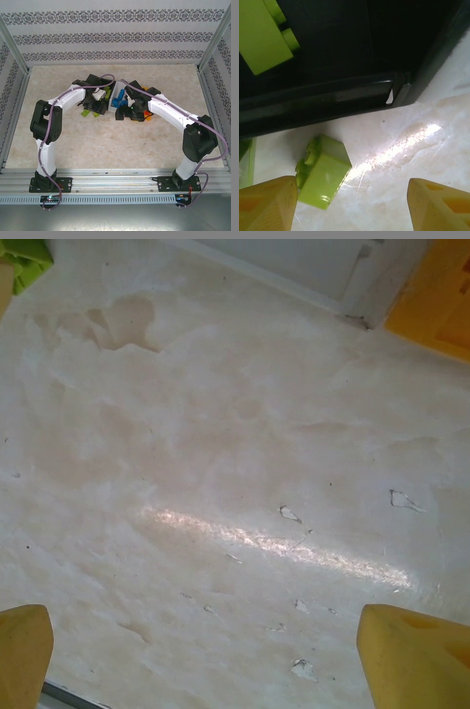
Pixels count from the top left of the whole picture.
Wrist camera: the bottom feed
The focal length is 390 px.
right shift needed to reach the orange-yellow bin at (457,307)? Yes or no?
yes
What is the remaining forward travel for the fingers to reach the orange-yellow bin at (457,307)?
Roughly 2.1 inches.
